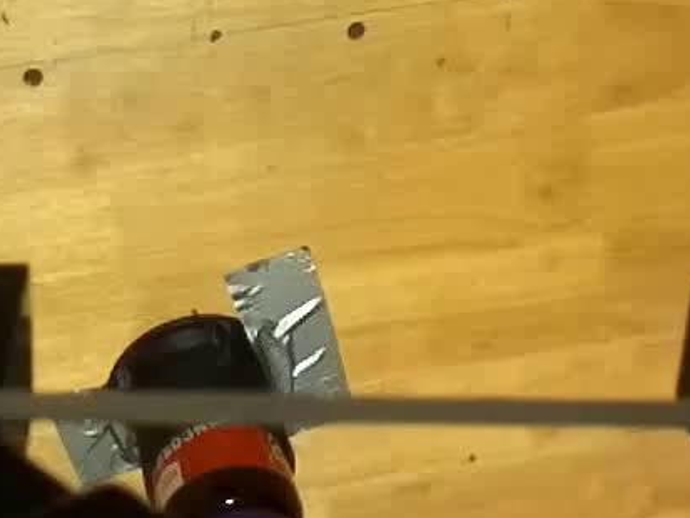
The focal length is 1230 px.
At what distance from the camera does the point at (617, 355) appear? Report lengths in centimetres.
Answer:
Looks like 76.5cm.
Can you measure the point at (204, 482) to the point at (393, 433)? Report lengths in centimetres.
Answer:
About 17.9cm, straight-line.
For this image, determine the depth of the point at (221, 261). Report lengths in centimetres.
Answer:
It's about 66.0cm away.
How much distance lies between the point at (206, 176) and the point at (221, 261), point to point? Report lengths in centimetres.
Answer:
The distance is about 5.4cm.
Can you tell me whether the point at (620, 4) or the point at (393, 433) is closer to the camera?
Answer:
The point at (620, 4) is closest.
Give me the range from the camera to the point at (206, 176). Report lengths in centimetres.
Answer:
Looks like 62.8cm.
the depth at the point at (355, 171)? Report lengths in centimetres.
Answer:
Estimated at 64.8cm.
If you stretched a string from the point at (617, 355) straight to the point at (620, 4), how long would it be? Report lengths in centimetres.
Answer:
I'd say 22.7cm.
